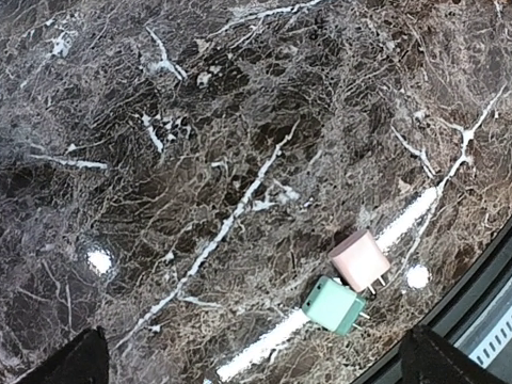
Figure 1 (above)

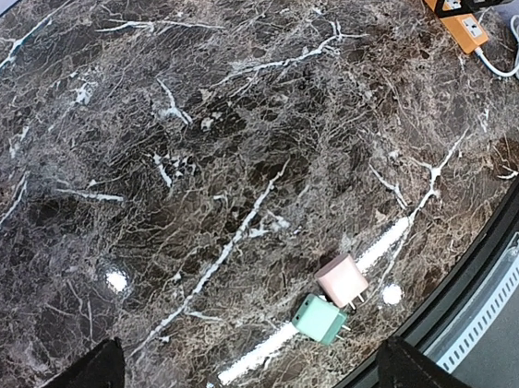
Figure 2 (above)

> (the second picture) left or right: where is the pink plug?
Right
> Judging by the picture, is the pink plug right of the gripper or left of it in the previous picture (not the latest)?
Right
